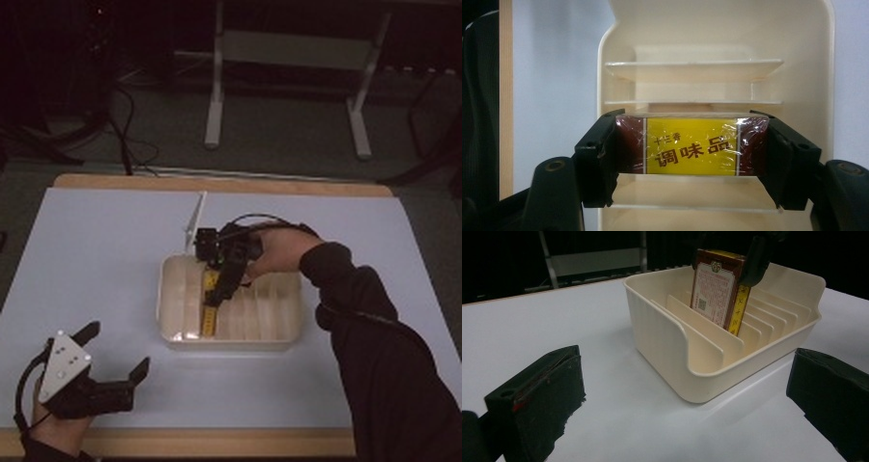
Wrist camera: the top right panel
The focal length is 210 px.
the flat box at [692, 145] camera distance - 0.081 metres
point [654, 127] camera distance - 0.080 metres
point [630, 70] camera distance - 0.172 metres
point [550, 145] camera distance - 0.221 metres
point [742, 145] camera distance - 0.081 metres
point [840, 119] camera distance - 0.196 metres
